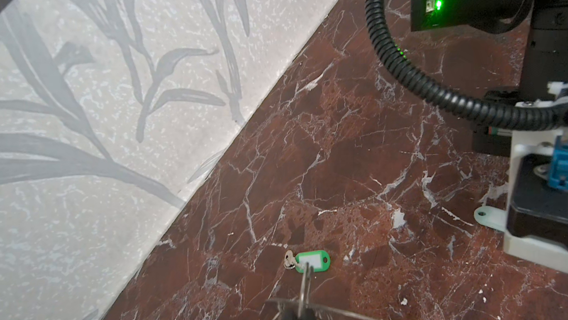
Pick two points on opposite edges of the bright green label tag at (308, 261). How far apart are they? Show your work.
Real size ≈ 4.1 cm
Opposite edges: (296, 262), (330, 260)
Size in pixels = √((330 − 296)² + (262 − 260)²) = 34 px
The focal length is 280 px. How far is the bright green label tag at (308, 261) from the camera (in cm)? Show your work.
Distance from the camera = focal length × real size ÷ size in pixels = 280 × 4.1 ÷ 34 = 33.8 cm
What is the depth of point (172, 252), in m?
0.500
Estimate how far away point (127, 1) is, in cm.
43.2
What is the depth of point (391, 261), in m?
0.290
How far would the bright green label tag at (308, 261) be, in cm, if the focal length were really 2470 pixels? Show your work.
Distance from the camera = focal length × real size ÷ size in pixels = 2470 × 4.1 ÷ 34 = 297.9 cm
